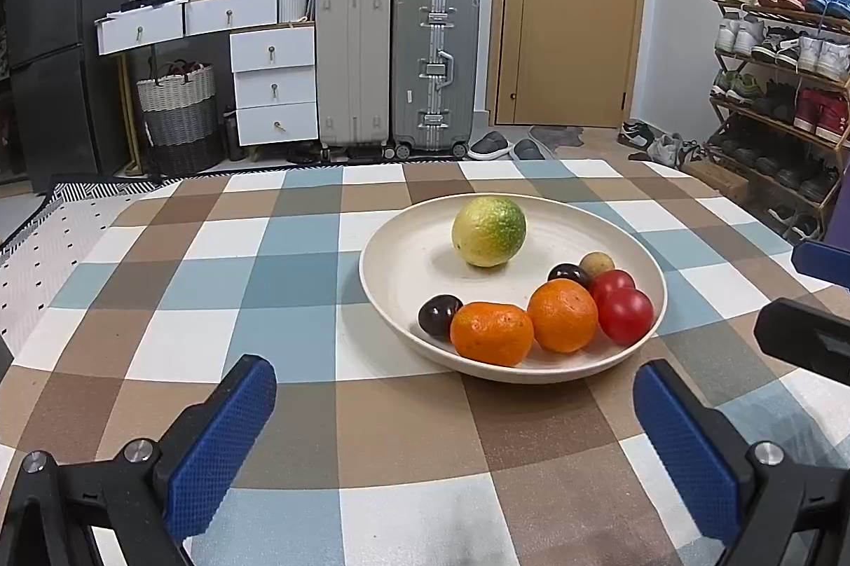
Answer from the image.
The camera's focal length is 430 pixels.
1. I'm about to grab the orange @ (495, 334). How wide is it (centimeters)? Tell me briefly.
About 4.1cm, judging by the image.
2. From the camera, how far is the shoe rack @ (790, 18) (centimeters)? Tell me briefly.
Roughly 107.7cm from the viewpoint.
3. The cream plate @ (409, 265) is how far from the camera (centimeters)? Tell me briefly.
29.9cm from the camera.
4. how far away is the orange @ (495, 334) from the camera in this shot
I need it in centimeters. Tell me briefly.
Its depth is about 19.8cm.
